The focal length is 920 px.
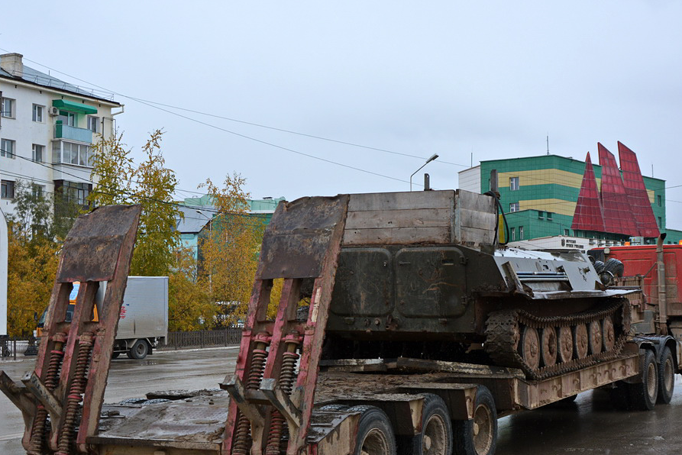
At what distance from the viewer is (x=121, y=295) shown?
7329mm

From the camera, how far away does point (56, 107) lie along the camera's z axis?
2545 inches

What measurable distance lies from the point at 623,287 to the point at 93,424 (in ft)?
37.8

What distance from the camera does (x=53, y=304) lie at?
7.58 meters

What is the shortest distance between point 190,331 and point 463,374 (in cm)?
3264

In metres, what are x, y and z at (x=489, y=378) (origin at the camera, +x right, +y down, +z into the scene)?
(1.56, 1.59, 9.60)

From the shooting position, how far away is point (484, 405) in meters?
9.22

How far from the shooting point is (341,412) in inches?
286

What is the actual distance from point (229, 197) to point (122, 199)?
828cm

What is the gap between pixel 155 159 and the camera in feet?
131

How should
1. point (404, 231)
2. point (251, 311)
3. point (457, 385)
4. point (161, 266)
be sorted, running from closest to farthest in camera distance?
point (251, 311) → point (457, 385) → point (404, 231) → point (161, 266)

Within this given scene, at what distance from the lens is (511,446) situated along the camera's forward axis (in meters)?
11.1

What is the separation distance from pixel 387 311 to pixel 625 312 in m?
5.59

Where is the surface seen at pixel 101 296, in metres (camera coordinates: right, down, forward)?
(-2.42, 0.70, 9.32)

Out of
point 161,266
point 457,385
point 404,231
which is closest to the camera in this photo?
point 457,385

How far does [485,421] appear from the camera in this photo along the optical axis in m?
9.25

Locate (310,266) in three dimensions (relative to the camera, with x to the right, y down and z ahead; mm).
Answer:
(-233, 295, 6999)

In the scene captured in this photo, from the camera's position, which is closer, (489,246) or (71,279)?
(71,279)

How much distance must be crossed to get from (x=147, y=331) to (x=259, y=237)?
17.8m

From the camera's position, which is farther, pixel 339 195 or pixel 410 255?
pixel 410 255

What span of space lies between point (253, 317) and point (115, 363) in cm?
2352

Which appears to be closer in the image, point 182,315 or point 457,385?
point 457,385

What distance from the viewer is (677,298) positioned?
17.8 metres
